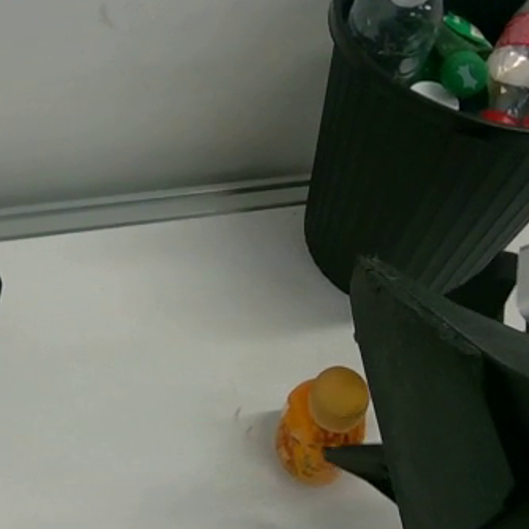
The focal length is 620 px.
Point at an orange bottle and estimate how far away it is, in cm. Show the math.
Pixel: (325, 411)
Opposite edges: (284, 410), (363, 438)
Size in the image = sqrt((363 - 284)^2 + (438 - 410)^2) = 84 px
Actual size: about 6.1 cm
Depth = focal length * actual size / size in the image = 620 * 6.1 / 84 = 45.0 cm
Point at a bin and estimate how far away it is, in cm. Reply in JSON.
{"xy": [423, 186], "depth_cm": 45.8}
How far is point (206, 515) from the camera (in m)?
0.479
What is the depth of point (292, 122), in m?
0.701
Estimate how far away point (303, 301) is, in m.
0.610
